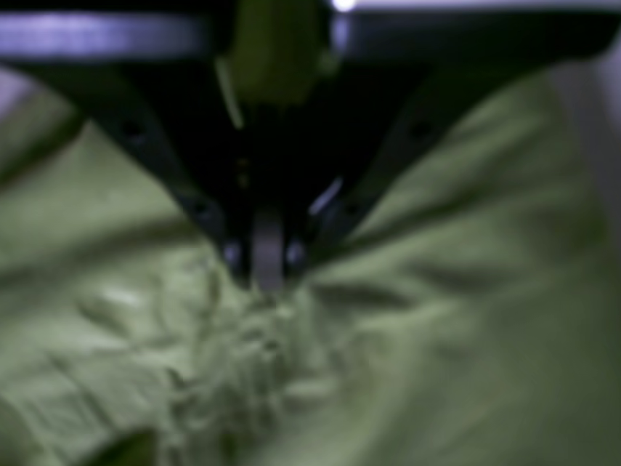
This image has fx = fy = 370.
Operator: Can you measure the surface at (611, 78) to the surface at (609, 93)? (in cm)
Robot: That's roughly 0.4 centimeters.
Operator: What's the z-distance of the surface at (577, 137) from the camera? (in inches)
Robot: Approximately 4.1 inches.
